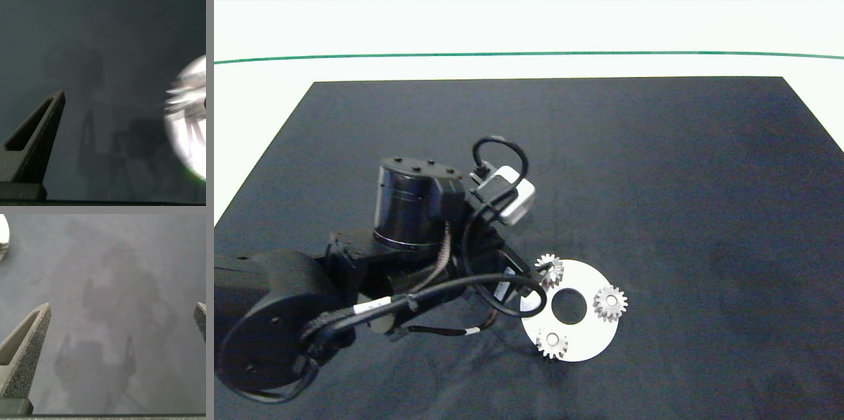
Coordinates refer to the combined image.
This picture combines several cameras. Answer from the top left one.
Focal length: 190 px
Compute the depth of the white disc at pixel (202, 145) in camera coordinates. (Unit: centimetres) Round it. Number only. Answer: 17
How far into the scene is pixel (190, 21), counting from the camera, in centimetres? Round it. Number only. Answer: 20
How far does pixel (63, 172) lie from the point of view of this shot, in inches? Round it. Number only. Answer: 8
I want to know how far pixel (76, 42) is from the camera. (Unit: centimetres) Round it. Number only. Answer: 21
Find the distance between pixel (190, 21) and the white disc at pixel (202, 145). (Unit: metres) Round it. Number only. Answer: 0.13
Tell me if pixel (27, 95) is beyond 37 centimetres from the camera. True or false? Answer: false
